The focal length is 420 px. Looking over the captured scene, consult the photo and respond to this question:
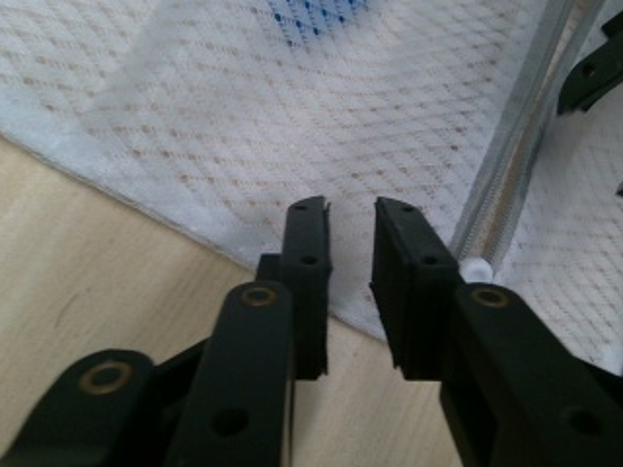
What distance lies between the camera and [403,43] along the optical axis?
144mm

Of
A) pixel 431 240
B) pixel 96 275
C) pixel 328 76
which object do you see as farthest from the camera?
pixel 328 76

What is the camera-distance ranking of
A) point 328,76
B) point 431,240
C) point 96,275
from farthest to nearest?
point 328,76 → point 96,275 → point 431,240

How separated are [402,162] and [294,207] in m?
0.054

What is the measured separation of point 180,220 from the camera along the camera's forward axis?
11.5 centimetres

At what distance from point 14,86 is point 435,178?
121mm

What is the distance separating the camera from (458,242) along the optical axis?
134mm

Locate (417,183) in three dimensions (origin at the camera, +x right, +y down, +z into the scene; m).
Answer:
(0.034, -0.016, 0.135)

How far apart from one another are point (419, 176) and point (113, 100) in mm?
93

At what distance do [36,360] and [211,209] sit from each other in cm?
5.6

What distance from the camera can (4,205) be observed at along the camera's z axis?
0.107m

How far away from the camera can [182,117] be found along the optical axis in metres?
0.119

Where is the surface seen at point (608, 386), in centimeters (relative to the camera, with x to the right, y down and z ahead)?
(4.5, 2.3, 6.3)

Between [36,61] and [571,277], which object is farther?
[571,277]

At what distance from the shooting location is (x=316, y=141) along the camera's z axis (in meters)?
0.130

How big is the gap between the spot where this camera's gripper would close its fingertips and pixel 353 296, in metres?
0.021

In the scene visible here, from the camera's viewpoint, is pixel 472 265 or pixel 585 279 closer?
pixel 472 265

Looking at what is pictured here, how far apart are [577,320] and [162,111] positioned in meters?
0.148

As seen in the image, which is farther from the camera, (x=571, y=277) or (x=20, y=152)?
(x=571, y=277)

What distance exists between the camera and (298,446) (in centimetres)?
11.6

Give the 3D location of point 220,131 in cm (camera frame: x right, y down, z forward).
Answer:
(-2.6, -2.9, 12.2)

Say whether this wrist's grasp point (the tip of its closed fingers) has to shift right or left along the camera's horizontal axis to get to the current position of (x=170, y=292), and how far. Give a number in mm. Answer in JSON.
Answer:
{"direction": "left", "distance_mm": 50}

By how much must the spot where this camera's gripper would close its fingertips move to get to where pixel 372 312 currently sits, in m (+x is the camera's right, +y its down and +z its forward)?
(0.006, 0.021, 0.014)

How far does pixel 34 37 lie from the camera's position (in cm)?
11.3

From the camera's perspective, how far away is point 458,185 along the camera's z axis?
0.138m

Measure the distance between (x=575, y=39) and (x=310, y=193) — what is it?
12.7 centimetres

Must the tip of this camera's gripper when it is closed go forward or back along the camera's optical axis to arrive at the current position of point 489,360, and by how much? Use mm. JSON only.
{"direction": "back", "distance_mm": 52}
